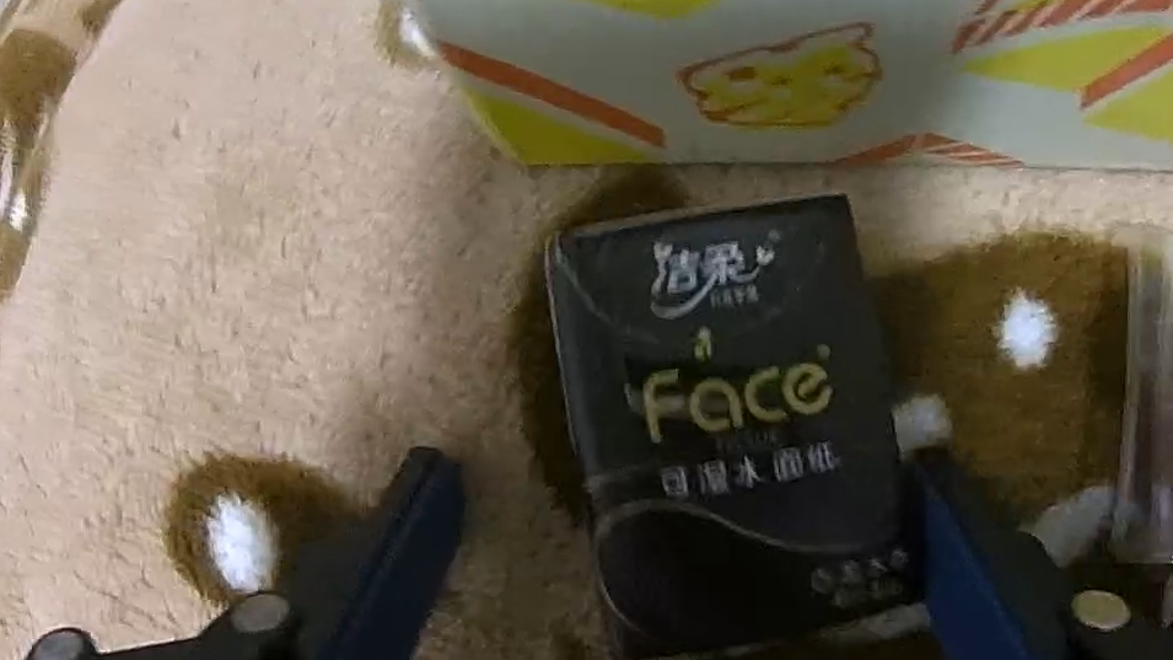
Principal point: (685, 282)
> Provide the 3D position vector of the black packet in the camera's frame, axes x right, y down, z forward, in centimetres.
(0.6, 1.2, 10.3)
